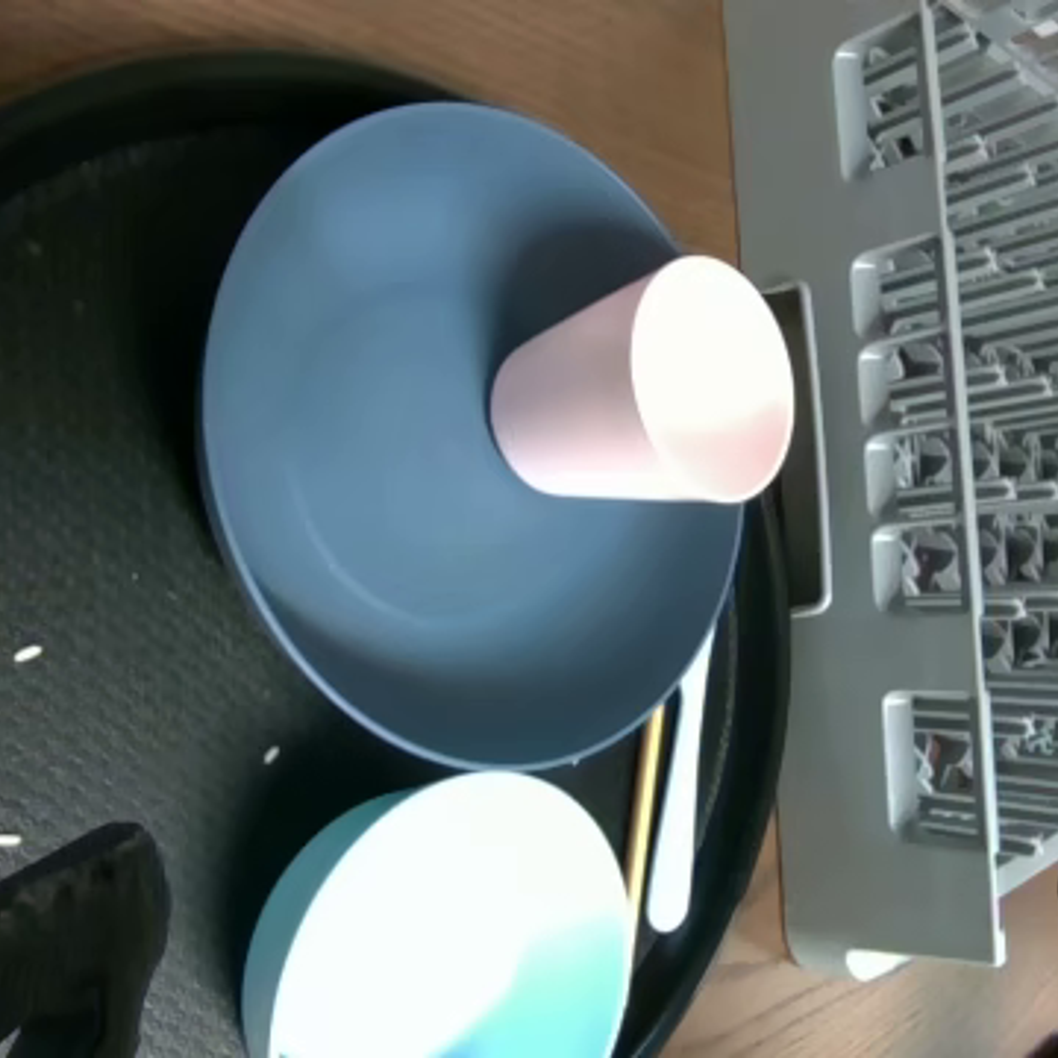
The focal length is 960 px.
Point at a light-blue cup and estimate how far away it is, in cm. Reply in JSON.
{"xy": [445, 921], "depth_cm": 30.6}
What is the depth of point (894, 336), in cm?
40.8
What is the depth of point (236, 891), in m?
0.268
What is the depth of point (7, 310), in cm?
23.8
